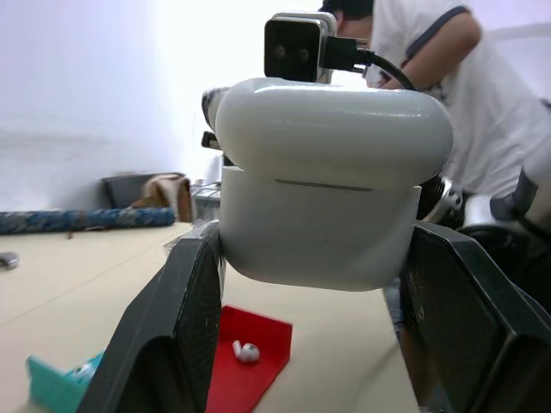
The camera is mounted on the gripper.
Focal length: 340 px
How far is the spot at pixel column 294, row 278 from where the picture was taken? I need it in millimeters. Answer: It's 90 millimeters away.
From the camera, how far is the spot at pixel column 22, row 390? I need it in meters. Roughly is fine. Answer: Depth: 0.25 meters.
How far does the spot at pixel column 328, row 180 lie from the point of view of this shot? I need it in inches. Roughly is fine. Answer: I'd say 3 inches.
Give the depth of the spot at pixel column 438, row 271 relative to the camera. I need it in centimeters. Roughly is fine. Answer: The camera is 8 centimeters from the spot at pixel column 438, row 271.
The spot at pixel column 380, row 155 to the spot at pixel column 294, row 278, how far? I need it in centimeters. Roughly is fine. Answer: Just about 4 centimeters.
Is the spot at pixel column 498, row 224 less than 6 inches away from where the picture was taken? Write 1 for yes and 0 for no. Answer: 0
